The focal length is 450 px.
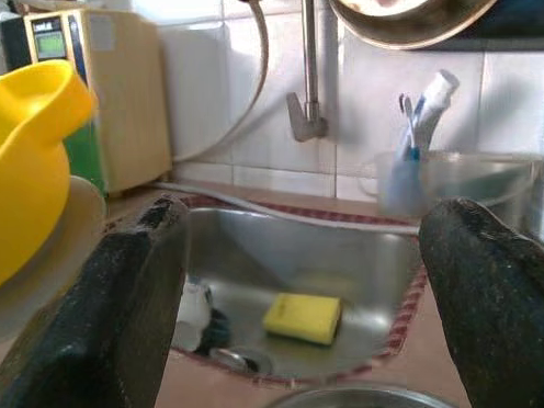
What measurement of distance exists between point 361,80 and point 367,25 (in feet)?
0.28

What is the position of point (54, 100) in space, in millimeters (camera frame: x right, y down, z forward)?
(-82, -39, 164)

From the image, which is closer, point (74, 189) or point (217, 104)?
point (74, 189)

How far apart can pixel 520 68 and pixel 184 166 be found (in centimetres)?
54.5

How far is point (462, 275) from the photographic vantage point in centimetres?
8.1

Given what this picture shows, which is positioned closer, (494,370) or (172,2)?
(494,370)

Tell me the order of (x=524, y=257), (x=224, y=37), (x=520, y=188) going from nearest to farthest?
1. (x=524, y=257)
2. (x=520, y=188)
3. (x=224, y=37)

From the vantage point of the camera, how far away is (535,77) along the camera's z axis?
1.691 feet

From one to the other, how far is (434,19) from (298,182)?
0.31m

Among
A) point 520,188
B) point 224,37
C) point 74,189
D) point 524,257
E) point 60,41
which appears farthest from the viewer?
point 224,37

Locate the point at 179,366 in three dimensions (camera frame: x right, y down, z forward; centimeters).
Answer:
(-6.4, 11.2, 30.5)

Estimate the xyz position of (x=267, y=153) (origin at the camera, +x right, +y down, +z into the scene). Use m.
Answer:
(-0.009, -0.083, 0.718)

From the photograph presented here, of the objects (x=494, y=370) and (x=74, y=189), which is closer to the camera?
(x=494, y=370)

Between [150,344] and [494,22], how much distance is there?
0.54 m

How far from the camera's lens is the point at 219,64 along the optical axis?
715 mm

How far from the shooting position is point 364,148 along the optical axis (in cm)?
63.8

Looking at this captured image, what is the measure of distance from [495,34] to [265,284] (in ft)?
1.46

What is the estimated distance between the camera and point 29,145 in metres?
0.15

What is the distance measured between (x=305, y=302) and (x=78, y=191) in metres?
0.48

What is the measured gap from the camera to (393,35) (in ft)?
1.75

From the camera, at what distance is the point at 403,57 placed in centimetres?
57.8

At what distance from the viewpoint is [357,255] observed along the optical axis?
1.925 ft

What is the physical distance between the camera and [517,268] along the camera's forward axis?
68 mm
